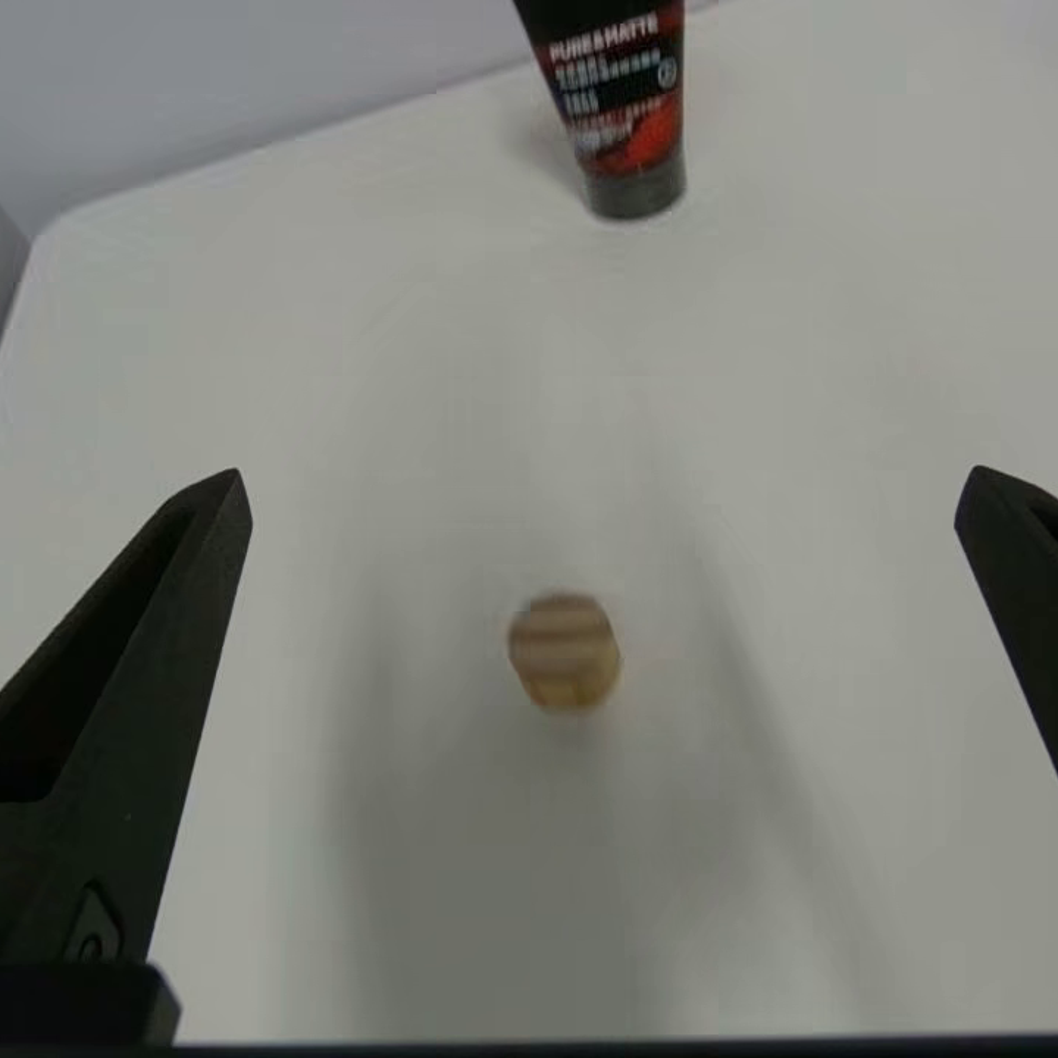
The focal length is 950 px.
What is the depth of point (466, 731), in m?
0.296
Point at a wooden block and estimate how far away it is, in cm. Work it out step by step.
Pixel: (566, 656)
Edges: (545, 597), (583, 710)
Size in the image = sqrt((583 - 545)^2 + (710 - 597)^2) = 119 px
True size: about 3.6 cm
Distance from the camera = focal length * true size / size in the image = 950 * 3.6 / 119 = 28.7 cm
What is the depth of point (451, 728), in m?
0.299
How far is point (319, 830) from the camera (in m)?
0.287
